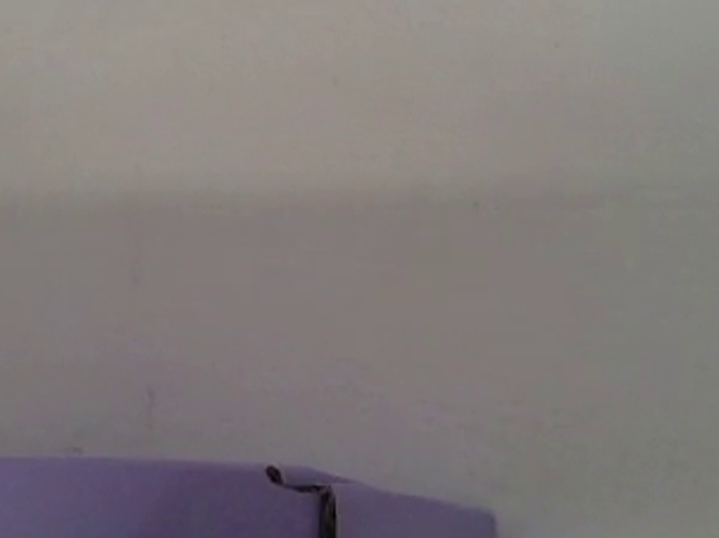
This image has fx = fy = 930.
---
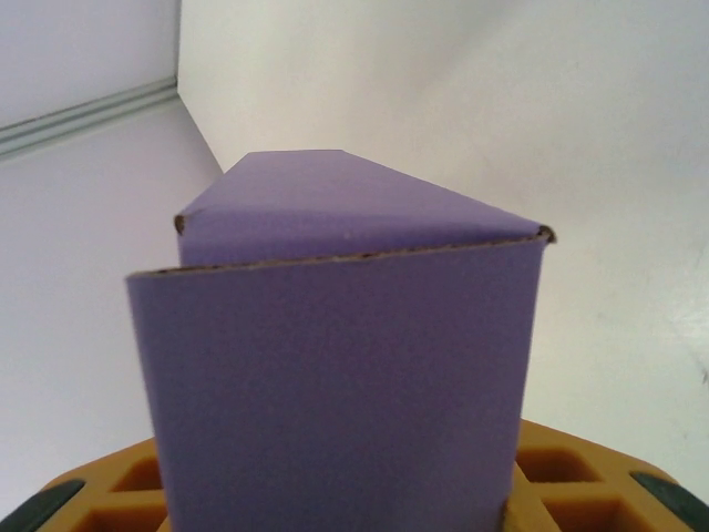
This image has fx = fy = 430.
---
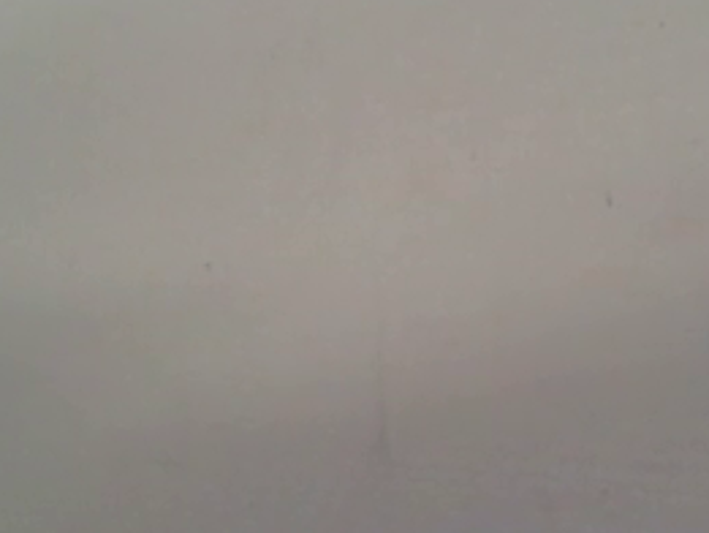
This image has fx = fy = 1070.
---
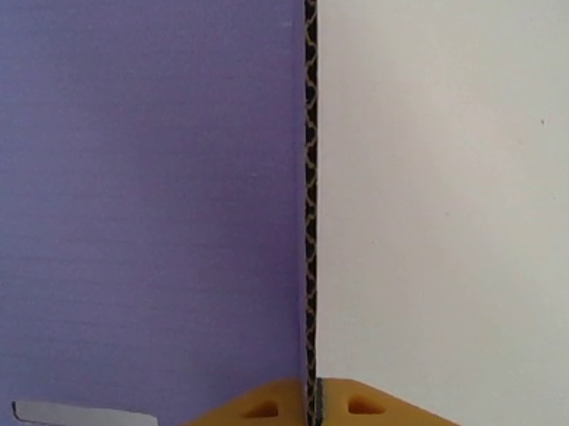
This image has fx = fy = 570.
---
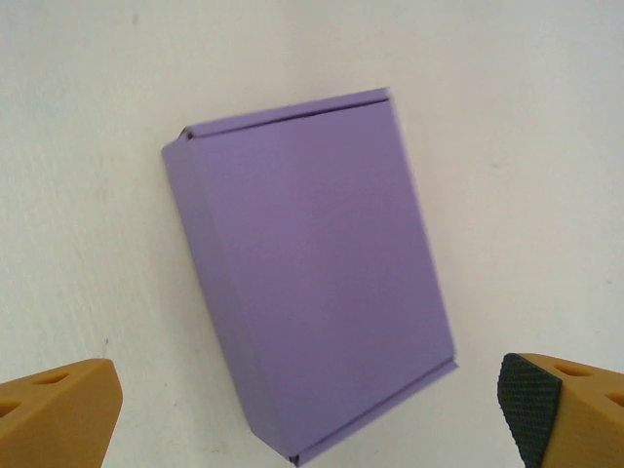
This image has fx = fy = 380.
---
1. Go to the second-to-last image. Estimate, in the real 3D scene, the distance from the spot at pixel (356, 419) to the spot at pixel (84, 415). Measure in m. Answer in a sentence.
The segment joining the spot at pixel (356, 419) and the spot at pixel (84, 415) has a length of 0.065 m.
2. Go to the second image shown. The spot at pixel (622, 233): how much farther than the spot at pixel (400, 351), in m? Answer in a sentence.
From the camera, the spot at pixel (622, 233) is more distant than the spot at pixel (400, 351) by 0.184 m.
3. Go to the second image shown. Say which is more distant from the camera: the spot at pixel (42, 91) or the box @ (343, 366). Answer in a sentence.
Between the spot at pixel (42, 91) and the box @ (343, 366), the more distant from the lens is the spot at pixel (42, 91).
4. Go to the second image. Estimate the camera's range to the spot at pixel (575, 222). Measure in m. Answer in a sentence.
From the lens, the spot at pixel (575, 222) is about 0.252 m away.
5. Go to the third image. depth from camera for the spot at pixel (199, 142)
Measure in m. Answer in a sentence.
The spot at pixel (199, 142) sits 0.281 m from the camera.
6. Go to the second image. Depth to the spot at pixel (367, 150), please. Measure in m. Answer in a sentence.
Looking through the camera, the spot at pixel (367, 150) is about 0.386 m away.
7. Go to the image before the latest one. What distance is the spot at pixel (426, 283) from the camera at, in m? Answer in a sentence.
The spot at pixel (426, 283) sits 0.251 m from the camera.
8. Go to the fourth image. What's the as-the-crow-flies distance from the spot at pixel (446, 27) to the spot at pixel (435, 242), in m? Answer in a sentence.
The 3D distance between the spot at pixel (446, 27) and the spot at pixel (435, 242) comes to 0.121 m.
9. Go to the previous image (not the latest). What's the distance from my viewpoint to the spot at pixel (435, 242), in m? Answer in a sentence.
The depth at the spot at pixel (435, 242) is 0.259 m.
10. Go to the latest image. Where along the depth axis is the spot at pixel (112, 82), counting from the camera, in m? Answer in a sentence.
The distance between the lens and the spot at pixel (112, 82) is 0.168 m.
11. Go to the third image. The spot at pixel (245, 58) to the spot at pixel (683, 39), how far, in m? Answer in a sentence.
Between the spot at pixel (245, 58) and the spot at pixel (683, 39), the distance is 0.118 m.
